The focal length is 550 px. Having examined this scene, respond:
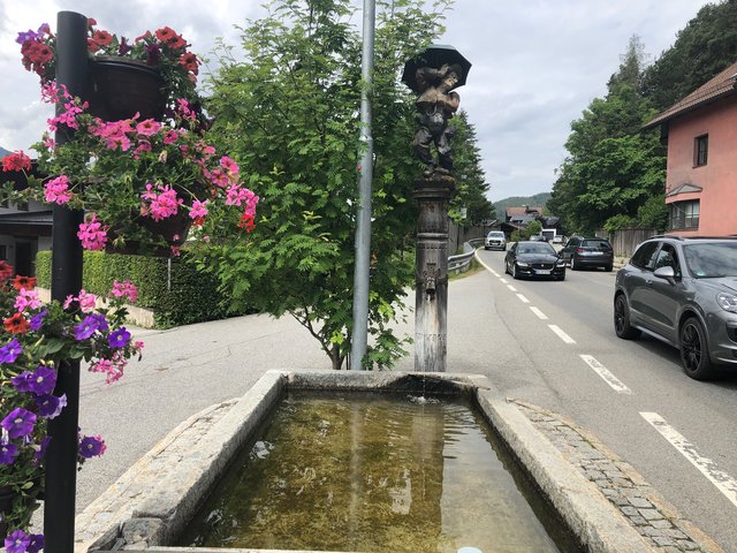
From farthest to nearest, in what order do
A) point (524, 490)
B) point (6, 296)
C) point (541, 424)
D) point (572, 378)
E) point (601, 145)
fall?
point (601, 145)
point (572, 378)
point (541, 424)
point (524, 490)
point (6, 296)

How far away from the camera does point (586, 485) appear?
276cm

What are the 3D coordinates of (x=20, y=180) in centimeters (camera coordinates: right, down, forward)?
(-162, -45, 256)

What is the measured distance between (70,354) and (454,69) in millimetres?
4831

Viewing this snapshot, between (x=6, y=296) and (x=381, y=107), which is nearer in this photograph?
(x=6, y=296)

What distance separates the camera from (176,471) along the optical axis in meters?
2.86

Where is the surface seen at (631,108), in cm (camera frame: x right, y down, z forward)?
(2381, -1516, 4975)

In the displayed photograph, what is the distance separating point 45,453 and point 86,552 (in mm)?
468

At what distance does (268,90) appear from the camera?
192 inches

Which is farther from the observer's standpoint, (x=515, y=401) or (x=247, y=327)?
(x=247, y=327)

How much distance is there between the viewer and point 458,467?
3.48 m

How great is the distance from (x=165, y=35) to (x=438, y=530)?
254cm

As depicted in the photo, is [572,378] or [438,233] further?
[572,378]

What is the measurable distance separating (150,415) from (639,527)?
4.37 m

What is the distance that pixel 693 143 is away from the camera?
28.7 m

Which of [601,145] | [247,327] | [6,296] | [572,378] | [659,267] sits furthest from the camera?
[601,145]

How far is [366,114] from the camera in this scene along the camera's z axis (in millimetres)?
5219

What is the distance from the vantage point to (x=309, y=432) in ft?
13.2

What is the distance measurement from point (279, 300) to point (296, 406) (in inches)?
48.9

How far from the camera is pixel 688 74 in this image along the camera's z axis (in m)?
45.8

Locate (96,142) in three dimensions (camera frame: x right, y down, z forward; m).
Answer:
(-1.01, -0.50, 2.04)

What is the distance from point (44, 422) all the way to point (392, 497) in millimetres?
1828

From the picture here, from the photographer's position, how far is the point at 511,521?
278 cm
